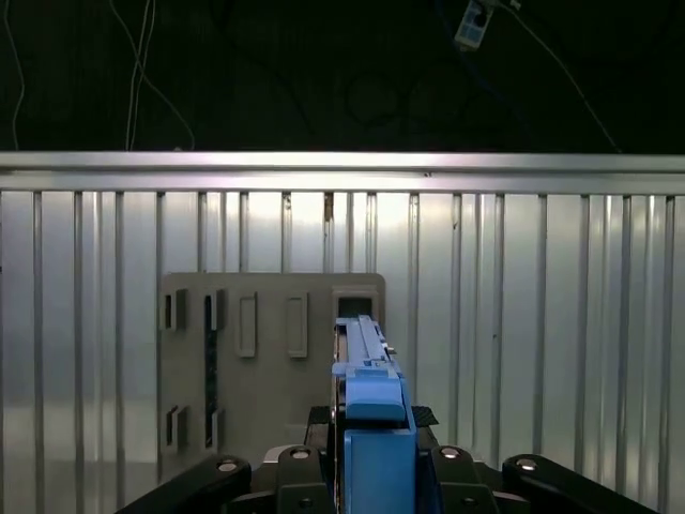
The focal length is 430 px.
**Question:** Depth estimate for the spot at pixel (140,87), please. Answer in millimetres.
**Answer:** 1240

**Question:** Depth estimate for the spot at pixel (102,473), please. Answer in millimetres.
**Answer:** 408

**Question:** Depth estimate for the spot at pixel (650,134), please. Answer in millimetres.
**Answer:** 1206

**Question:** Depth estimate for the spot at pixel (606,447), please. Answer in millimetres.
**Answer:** 398

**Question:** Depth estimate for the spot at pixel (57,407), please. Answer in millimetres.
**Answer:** 407

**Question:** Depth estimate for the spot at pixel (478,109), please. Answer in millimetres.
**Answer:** 1210

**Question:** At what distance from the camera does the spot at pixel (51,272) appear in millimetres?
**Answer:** 404

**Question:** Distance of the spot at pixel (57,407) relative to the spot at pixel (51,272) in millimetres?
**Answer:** 131

